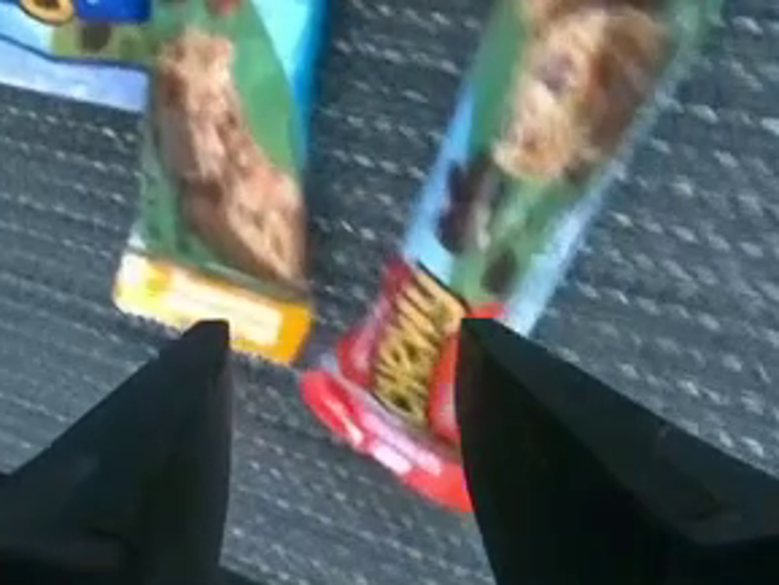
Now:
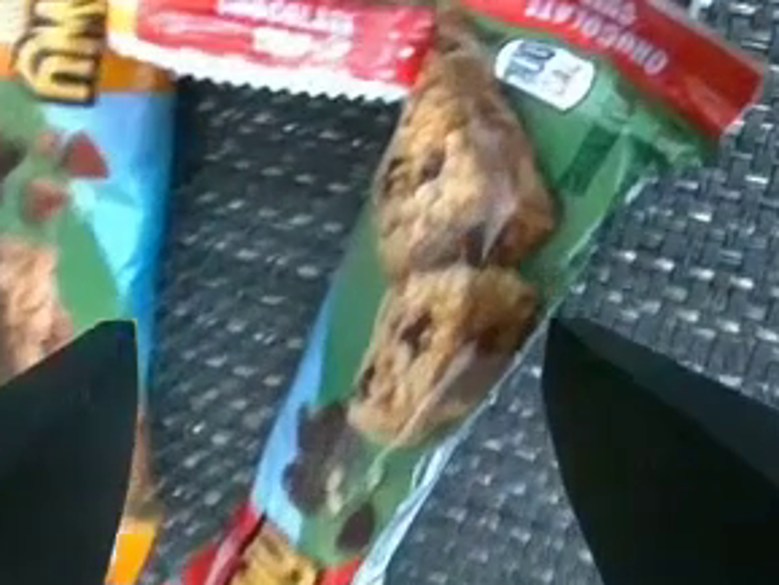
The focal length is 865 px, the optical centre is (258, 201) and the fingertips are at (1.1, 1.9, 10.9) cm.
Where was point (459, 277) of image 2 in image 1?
[596, 24]
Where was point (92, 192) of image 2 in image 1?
out of view
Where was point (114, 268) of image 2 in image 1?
[281, 58]
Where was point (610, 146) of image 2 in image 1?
out of view
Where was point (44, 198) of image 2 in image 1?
out of view
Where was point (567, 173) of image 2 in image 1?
out of view
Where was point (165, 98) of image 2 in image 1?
out of view
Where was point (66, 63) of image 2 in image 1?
out of view
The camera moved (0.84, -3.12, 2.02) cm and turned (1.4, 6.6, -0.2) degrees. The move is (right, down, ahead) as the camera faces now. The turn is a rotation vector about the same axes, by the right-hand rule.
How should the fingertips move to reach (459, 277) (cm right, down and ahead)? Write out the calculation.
In image 1: (596, 24)
Lens distortion: small
Corrected for the turn = (596, 24) rotated by (-1.4, -6.6, 0.2) degrees = (485, 53)
Shift in y = 53 - 277 = -224 px
Pixels from centre = 53 - 201 = -148 px
Depth = (focal length * move down - pixels from centre * move ahead) / shift = (865 * (-3.12) - (-148) * 2.02) / (-224) = (-2698.8 - (-298.96)) / (-224) = -2399.84 / (-224) = 10.7 cm
Right of the camera = (x - centre x) * depth / focal length = (459 - 258) * 10.7 / 865 = 2.5 cm
Down from the camera = (y - centre y) * depth / focal length = (277 - 201) * 10.7 / 865 = 0.9 cm
From the fingertips = (right, down, depth) - fingertips = (2.5, 0.9, 10.7) - (1.1, 1.9, 10.9) = (1.4, -1.0, -0.2) cm
Between the fingers? yes
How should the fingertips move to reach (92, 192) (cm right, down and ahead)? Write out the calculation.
In image 1: out of view, so can't triangulate
Estimated depth: about 12.6 cm
Right of the camera = (x - centre x) * depth / focal length = (92 - 258) * 12.6 / 865 = -2.4 cm
Down from the camera = (y - centre y) * depth / focal length = (192 - 201) * 12.6 / 865 = -0.1 cm
From the fingertips = (right, down, depth) - fingertips = (-2.4, -0.1, 12.6) - (1.1, 1.9, 10.9) = (-3.5, -2.0, 1.7) cm
Between the fingers? no
